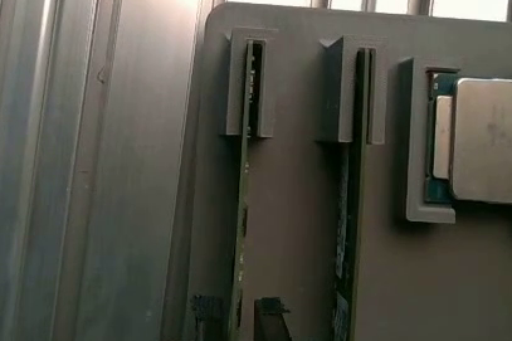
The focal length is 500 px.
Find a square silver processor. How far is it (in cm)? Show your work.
Position in the image: (506, 145)
Edge pixels: (503, 203), (508, 81)
Size in pixels = √((508 − 503)² + (203 − 81)²) = 122 px
Physical size ≈ 4.3 cm
Distance = focal length × physical size / size in pixels = 500 × 4.3 / 122 = 17.6 cm
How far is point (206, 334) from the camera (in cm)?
11.5
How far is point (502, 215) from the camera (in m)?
0.185
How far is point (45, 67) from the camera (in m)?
0.191
